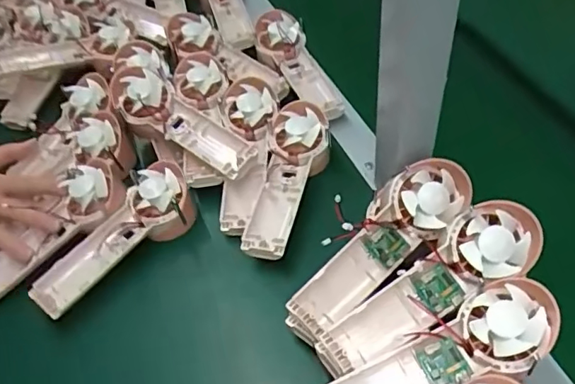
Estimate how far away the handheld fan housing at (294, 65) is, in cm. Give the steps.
Endpoints: (268, 11), (329, 122)
Actual size ≈ 15.3 cm
Apparent size = √((329 − 268)² + (122 − 11)²) = 127 px
Focal length ≈ 520 px
Depth = focal length × actual size ÷ apparent size = 520 × 15.3 ÷ 127 = 62.6 cm
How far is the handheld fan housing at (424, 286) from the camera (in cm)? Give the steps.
Endpoints: (315, 347), (536, 218)
Actual size ≈ 19.4 cm
Apparent size = √((536 − 315)² + (347 − 218)²) = 256 px
Depth = focal length × actual size ÷ apparent size = 520 × 19.4 ÷ 256 = 39.4 cm
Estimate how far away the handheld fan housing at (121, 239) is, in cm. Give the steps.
Endpoints: (45, 314), (183, 175)
Actual size ≈ 18.5 cm
Apparent size = √((183 − 45)² + (314 − 175)²) = 196 px
Depth = focal length × actual size ÷ apparent size = 520 × 18.5 ÷ 196 = 49.1 cm
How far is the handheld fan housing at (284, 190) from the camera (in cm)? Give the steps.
Endpoints: (309, 102), (268, 260)
Actual size ≈ 16.4 cm
Apparent size = √((309 − 268)² + (260 − 102)²) = 163 px
Depth = focal length × actual size ÷ apparent size = 520 × 16.4 ÷ 163 = 52.3 cm
